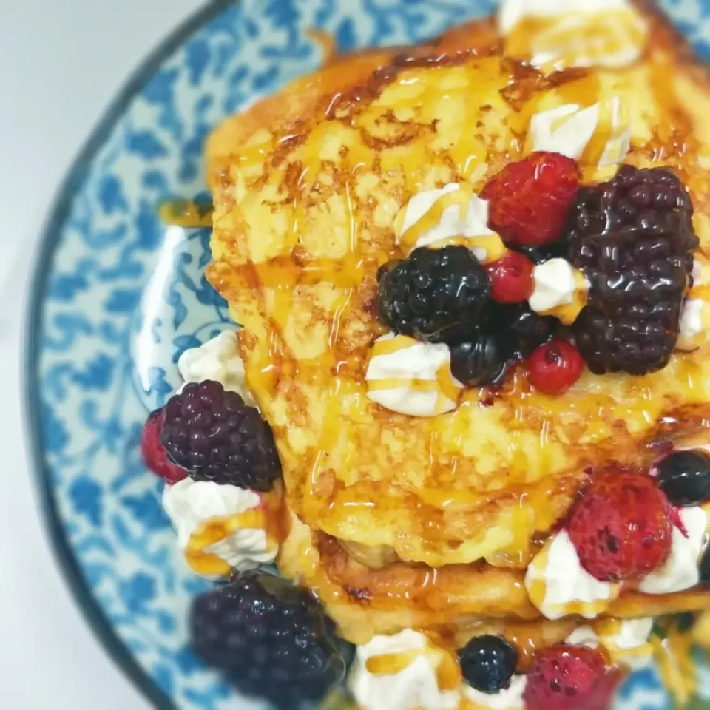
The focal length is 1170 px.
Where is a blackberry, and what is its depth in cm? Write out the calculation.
Position in the image: (632, 268)
Edge pixels: (625, 370), (638, 169)
Apparent size = √((638 − 625)² + (370 − 169)²) = 201 px
Actual size ≈ 2.9 cm
Distance = focal length × actual size / apparent size = 1170 × 2.9 / 201 = 16.9 cm
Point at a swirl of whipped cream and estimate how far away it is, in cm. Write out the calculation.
Position in the image: (216, 527)
Edge pixels: (166, 486), (260, 564)
Apparent size = √((260 − 166)² + (564 − 486)²) = 122 px
Actual size ≈ 2.1 cm
Distance = focal length × actual size / apparent size = 1170 × 2.1 / 122 = 20.1 cm
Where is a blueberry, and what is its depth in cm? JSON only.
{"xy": [488, 663], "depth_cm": 19.1}
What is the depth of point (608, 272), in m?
0.170
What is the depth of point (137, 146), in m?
0.200
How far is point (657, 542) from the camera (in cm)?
17.9
